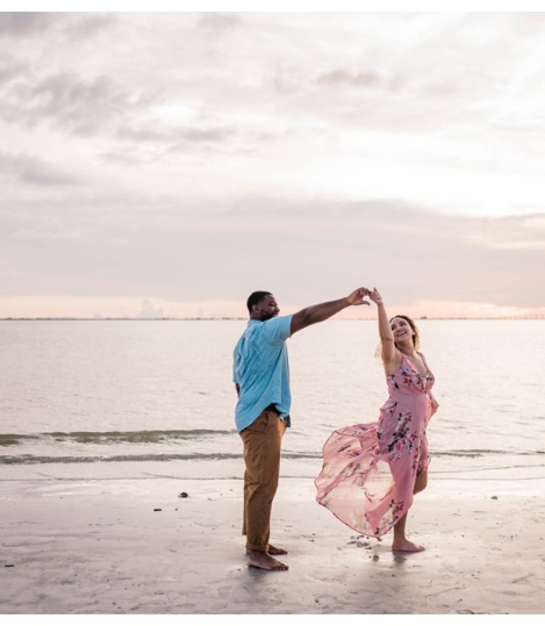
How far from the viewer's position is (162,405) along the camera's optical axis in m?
28.2

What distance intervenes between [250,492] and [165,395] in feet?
85.9

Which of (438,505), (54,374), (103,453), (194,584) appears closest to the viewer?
(194,584)

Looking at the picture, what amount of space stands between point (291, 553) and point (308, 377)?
35.4 meters

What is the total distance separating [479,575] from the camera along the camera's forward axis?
6.01 m

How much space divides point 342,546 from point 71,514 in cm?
325

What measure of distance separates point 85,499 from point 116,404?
1900 cm

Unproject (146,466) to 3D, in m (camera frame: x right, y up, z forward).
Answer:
(-2.19, -2.67, 13.23)

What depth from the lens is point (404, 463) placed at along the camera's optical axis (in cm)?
656

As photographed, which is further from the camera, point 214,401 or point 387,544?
point 214,401

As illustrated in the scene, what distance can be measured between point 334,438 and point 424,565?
135 cm

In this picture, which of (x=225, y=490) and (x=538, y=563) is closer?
(x=538, y=563)

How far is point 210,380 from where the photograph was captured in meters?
40.2

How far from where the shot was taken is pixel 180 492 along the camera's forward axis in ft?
33.0

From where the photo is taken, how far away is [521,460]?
14.8m

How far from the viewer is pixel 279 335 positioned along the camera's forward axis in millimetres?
5852

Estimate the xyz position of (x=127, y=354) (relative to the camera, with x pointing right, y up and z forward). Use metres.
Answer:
(-12.74, -3.69, 66.94)

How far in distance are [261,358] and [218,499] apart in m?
3.97

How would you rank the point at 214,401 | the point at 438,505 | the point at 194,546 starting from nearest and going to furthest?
the point at 194,546 → the point at 438,505 → the point at 214,401

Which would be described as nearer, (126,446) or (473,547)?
(473,547)

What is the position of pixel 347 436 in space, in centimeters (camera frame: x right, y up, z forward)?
(69, -113, 696)

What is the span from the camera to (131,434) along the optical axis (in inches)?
754

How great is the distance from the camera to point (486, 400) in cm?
2995
